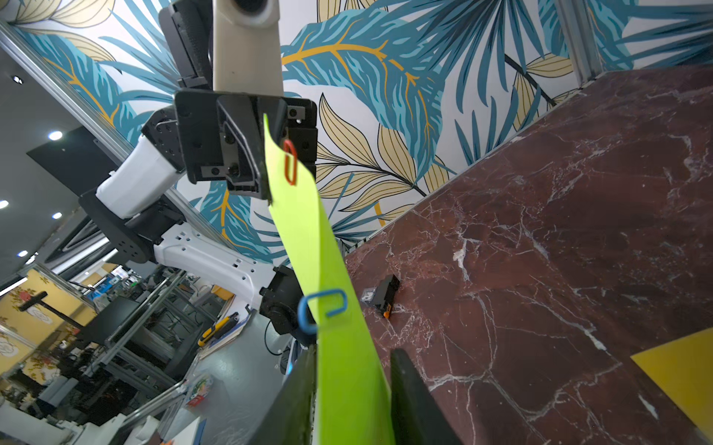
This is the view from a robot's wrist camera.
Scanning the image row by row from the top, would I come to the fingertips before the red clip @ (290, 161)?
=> No.
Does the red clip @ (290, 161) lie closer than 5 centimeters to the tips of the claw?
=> no
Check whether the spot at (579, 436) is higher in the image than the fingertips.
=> No.
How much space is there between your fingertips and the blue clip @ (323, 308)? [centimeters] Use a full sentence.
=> From the fingertips, the distance to the blue clip @ (323, 308) comes to 3.1 centimeters.
